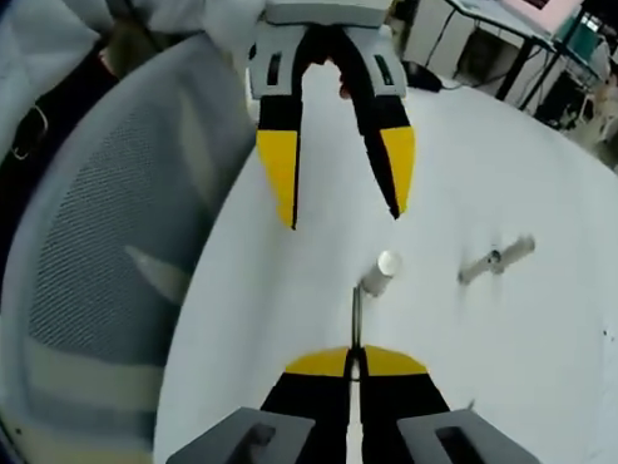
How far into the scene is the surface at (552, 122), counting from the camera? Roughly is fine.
134 cm.
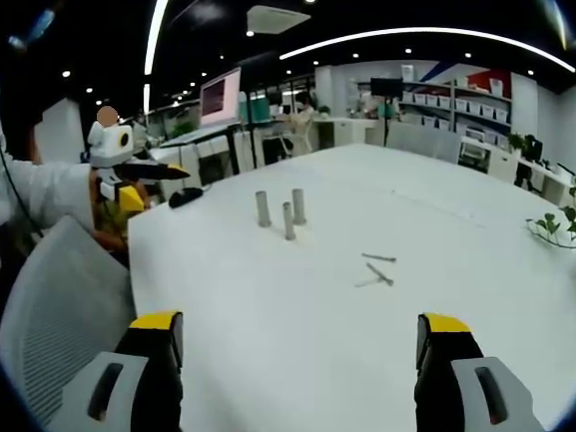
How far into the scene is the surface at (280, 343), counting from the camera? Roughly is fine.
19 cm.
